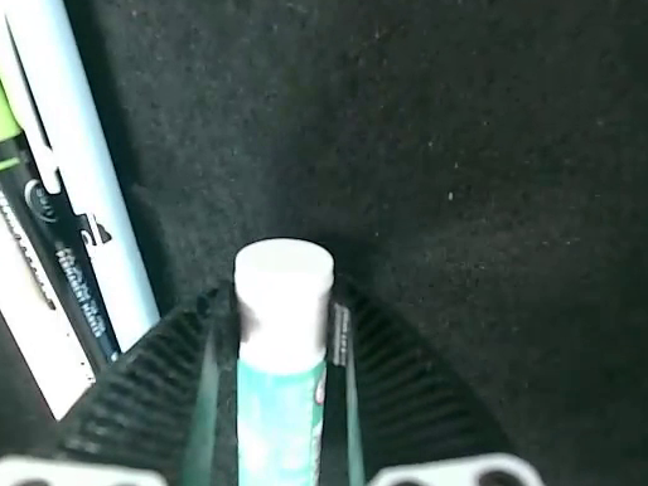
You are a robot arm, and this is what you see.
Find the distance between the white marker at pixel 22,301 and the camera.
0.142 m
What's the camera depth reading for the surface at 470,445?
0.087 m
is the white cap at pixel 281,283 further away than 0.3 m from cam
no
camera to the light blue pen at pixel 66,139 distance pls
0.123 m
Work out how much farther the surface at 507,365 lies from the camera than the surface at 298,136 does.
0.027 m
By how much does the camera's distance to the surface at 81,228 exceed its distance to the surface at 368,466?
0.050 m
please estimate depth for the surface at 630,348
0.150 m
